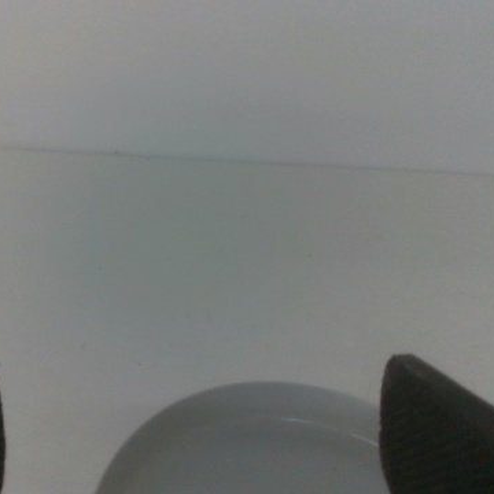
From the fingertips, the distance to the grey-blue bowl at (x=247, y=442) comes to 21.9 centimetres.
